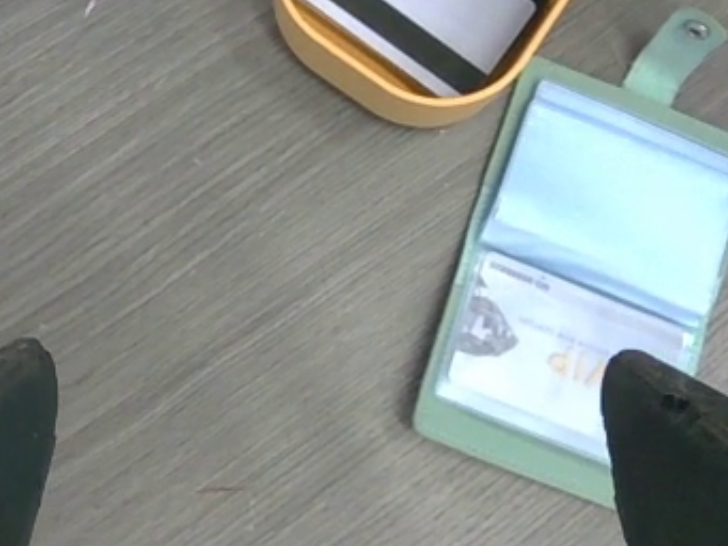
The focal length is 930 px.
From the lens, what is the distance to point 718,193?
1.211 ft

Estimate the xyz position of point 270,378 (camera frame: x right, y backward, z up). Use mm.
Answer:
(-36, -348, -40)

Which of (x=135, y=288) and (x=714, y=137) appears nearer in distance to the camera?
(x=135, y=288)

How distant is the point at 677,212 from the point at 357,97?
0.13m

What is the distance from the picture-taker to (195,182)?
35.1 centimetres

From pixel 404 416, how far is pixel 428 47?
141mm

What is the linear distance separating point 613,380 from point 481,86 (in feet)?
0.76

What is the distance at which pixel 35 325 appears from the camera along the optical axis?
338 mm

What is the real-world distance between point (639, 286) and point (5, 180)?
24.5 cm

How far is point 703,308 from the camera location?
363 millimetres

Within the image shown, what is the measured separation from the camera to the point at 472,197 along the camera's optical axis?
1.198 ft

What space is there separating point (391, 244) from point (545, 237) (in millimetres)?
59

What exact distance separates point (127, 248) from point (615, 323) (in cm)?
18.9

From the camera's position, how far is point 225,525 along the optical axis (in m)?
0.34

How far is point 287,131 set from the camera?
35.8 centimetres

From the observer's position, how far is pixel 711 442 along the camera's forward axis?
10.5 cm

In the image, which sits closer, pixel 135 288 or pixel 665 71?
pixel 135 288

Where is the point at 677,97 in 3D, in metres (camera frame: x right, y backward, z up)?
(0.129, -0.381, 0.073)

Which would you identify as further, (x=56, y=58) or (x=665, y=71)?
(x=665, y=71)

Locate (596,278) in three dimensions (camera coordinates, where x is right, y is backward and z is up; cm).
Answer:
(9.0, -35.9, -0.2)

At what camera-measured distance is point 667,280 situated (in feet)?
1.19
